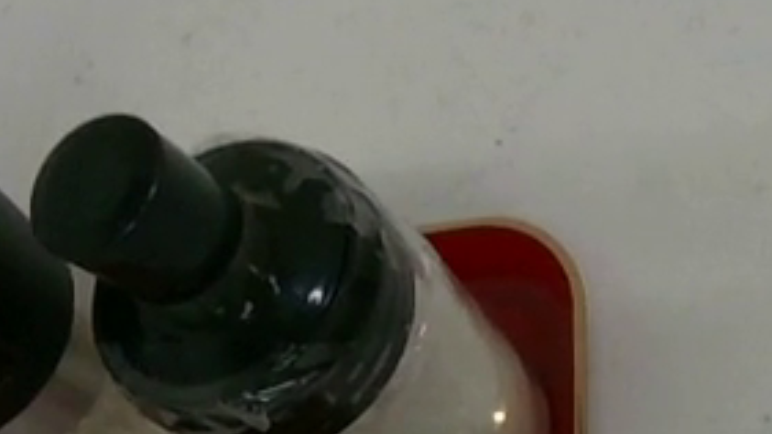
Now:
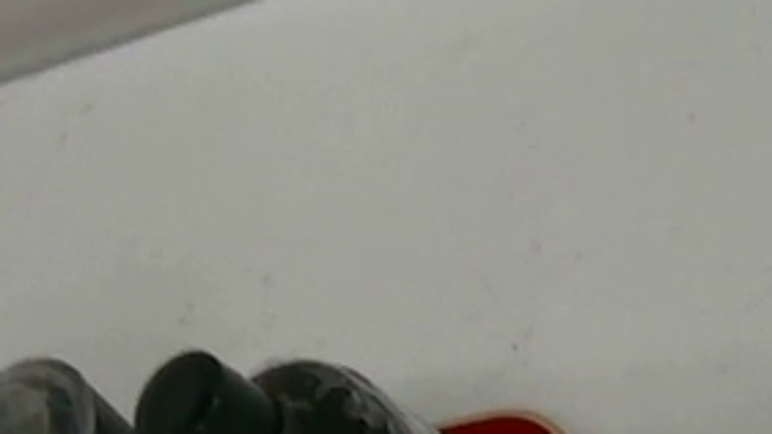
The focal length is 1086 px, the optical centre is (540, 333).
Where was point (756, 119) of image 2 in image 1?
out of view
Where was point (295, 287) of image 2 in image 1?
[224, 48]
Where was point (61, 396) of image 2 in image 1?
out of view
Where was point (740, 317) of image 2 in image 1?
out of view
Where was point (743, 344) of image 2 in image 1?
out of view
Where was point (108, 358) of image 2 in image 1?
out of view
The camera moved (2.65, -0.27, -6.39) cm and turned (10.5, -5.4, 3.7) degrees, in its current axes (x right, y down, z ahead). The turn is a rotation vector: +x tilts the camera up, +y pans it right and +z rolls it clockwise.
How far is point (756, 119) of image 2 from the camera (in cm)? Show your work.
Match in image 1: out of view, so can't triangulate
Depth by eye: about 40.8 cm
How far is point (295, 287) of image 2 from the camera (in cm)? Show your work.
Match in image 1: (224, 48)
Lens distortion: small
With the camera's turn undone = (224, 48) rotated by (-10.5, 5.4, -3.7) degrees = (329, 274)
Parallax in x = 329 - 295 = 34 px
Pixels from centre = 329 - 540 = -211 px
Depth = (focal length * move right - pixels from centre * move ahead) / parallax = (1086 * 2.65 - (-211) * (-6.39)) / 34 = (2877.9 - 1348.29) / 34 = 1529.61 / 34 = 45.0 cm
